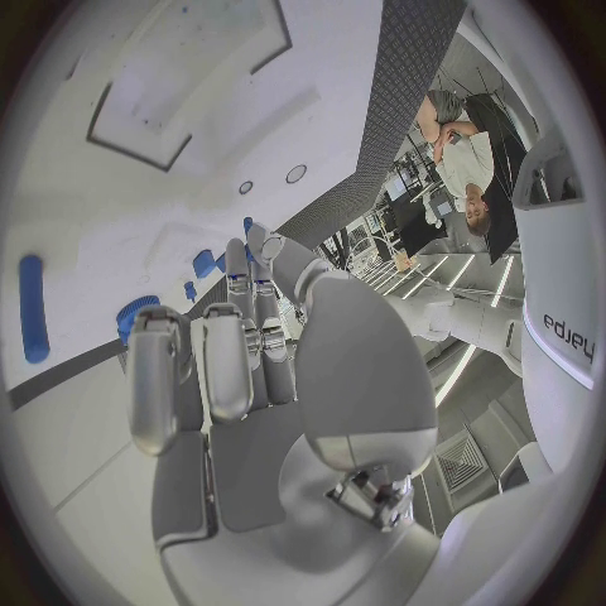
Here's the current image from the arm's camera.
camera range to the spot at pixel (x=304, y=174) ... 6.0in.
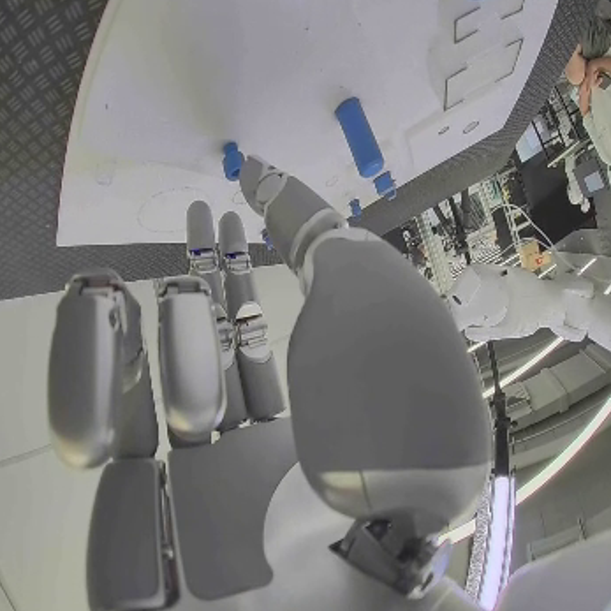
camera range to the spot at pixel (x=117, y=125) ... 3.1in.
